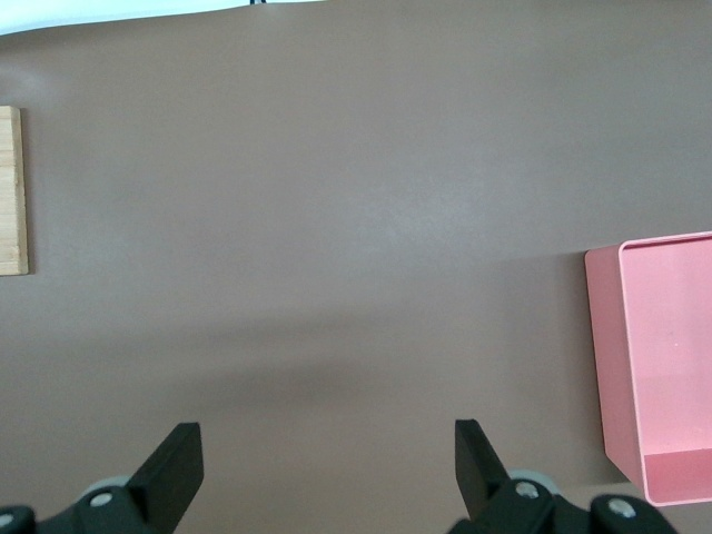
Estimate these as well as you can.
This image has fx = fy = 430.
Q: In three-dimensional space, how far apart are the point at 375,91 and the wooden board at 12,189, in cm? Number only.
A: 53.1
Q: Say the depth of the wooden board at 12,189. I need it in cm. Number only.
A: 60.3
Q: Compute the norm of the vector from the point at 131,504 to the point at 214,148. I need it in cm. Number only.
A: 57.9
Q: Given the point at 523,272 and the point at 131,504, return the one farther from the camera.
A: point at 523,272
Q: Find the distance between the point at 334,320 and the camera. I need it in cm. Number only.
A: 61.2
